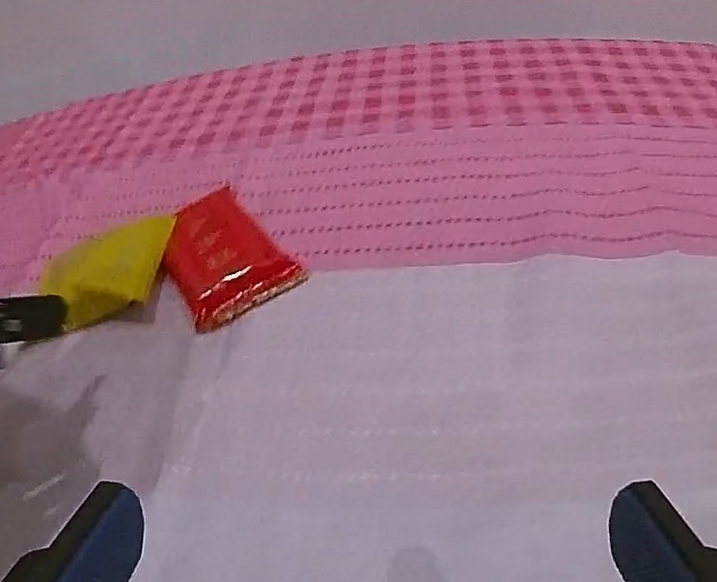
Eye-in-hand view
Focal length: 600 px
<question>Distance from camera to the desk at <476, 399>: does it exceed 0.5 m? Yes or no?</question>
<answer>No</answer>
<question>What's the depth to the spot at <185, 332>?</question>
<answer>Approx. 0.29 m</answer>
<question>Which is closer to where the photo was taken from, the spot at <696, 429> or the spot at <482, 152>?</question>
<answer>The spot at <696, 429></answer>
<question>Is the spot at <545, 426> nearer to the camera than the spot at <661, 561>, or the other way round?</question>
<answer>The spot at <661, 561></answer>
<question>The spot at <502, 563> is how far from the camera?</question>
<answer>Approx. 0.19 m</answer>
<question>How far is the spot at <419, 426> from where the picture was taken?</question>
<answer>Approx. 0.23 m</answer>
